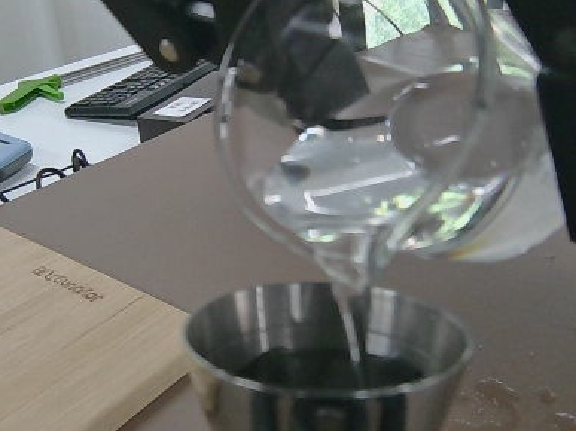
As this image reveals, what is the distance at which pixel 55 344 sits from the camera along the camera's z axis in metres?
0.416

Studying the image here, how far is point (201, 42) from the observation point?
5.72 inches

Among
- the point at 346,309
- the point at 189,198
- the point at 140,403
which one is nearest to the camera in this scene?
the point at 346,309

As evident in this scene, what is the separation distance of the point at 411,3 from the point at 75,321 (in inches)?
14.18

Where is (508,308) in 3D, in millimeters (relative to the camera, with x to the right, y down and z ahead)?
(144, 61, 461)

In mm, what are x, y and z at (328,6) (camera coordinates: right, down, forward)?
(8, -40, 132)

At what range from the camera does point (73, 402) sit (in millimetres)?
371

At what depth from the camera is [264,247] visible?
21.38 inches

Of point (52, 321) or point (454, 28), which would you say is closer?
point (454, 28)

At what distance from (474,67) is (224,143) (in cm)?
5.1

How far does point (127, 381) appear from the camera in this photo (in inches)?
15.14

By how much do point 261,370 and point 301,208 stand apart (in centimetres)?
3.3

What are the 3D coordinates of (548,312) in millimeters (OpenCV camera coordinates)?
(167, 63, 455)

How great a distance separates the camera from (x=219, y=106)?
14.2 centimetres

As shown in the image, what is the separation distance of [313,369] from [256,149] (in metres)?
0.045

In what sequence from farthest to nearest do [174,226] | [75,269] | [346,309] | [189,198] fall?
[189,198]
[174,226]
[75,269]
[346,309]

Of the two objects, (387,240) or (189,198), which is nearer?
(387,240)

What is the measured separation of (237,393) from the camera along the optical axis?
108mm

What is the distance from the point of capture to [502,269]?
50.3cm

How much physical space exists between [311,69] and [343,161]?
0.76 inches

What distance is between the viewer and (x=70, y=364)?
0.399 m

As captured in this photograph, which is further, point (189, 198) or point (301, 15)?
point (189, 198)
